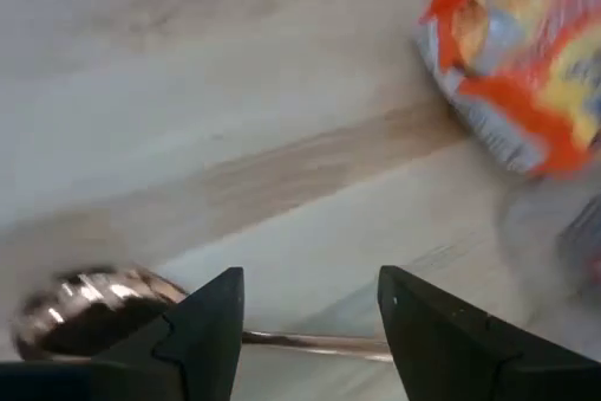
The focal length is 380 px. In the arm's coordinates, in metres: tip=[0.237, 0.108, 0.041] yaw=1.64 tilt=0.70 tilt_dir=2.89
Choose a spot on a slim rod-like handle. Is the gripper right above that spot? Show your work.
Slim rod-like handle: pixel (370, 349)
Where the gripper would land: (275, 300)
Gap right in the picture ≈ 0.043 m
Gap up in the picture ≈ -0.020 m
Picture right, in the arm's axes = (cos(yaw), sin(yaw)) = (cos(1.64), sin(1.64)) = (-0.069, 0.998)
Picture up, in the arm's axes = (-sin(yaw), cos(yaw)) = (-0.998, -0.069)
Move = gap right × picture right + gap up × picture up = 0.043 × (-0.069, 0.998) + (-0.020) × (-0.998, -0.069) = (0.017, 0.044) m
New position = tip + move = (0.237, 0.108) + (0.017, 0.044) = (0.254, 0.152) m
Length of the move = √(0.017² + 0.044²) = 0.047 m
Lined up (within 0.02 m)? 0.047 ≥ 0.02, so no
